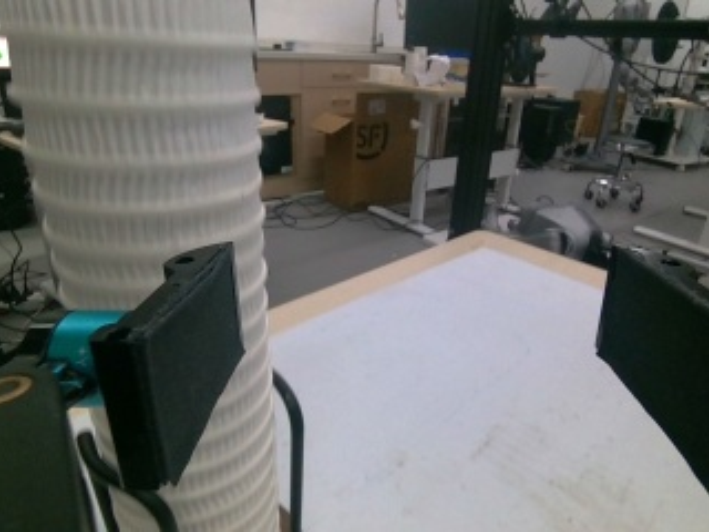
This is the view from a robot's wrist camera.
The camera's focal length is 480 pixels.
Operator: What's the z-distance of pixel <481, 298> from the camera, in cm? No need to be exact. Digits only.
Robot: 61
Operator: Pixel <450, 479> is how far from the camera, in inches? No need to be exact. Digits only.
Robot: 14
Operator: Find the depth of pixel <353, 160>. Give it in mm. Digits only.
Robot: 2691
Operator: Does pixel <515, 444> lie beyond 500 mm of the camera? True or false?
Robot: False
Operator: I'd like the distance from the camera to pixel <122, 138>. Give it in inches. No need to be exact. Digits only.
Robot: 6
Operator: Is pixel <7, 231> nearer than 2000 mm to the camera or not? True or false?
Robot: False
